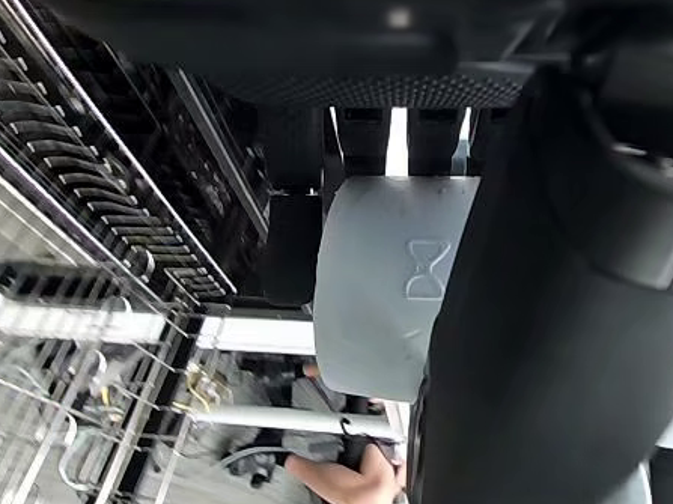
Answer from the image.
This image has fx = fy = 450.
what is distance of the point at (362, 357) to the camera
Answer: about 4.9 in
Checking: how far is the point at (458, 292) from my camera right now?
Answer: about 2.5 in
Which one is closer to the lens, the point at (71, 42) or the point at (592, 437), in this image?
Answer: the point at (592, 437)
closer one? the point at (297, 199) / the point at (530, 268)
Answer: the point at (530, 268)
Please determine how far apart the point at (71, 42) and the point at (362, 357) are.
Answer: about 13.5 in
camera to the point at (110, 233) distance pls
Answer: about 21.2 in
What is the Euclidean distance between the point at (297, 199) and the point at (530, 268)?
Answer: about 3.8 in
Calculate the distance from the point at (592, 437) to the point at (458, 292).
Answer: about 1.0 in
